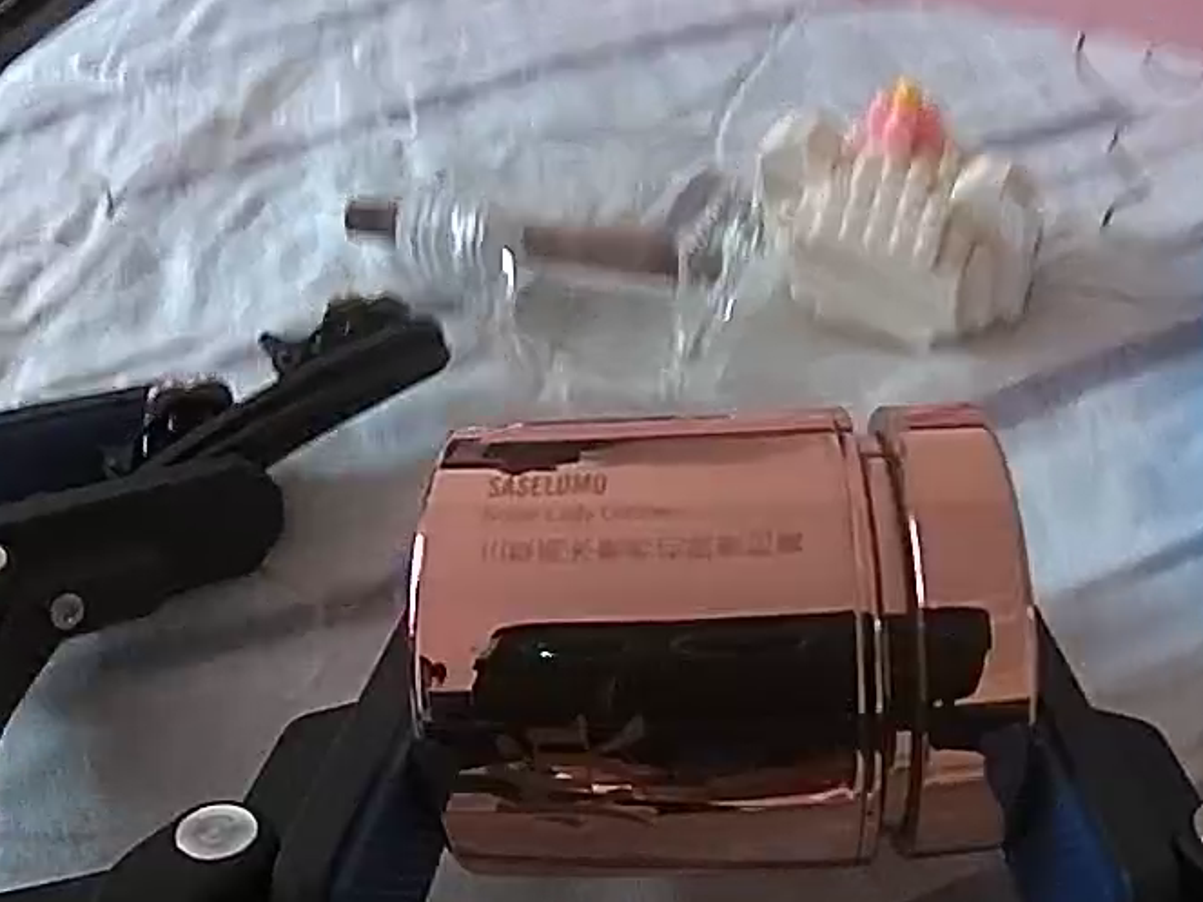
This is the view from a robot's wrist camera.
In reality, the rose-gold canister at pixel (761, 637) is 5.1 cm wide.
The depth of the rose-gold canister at pixel (761, 637) is 8.7 cm.
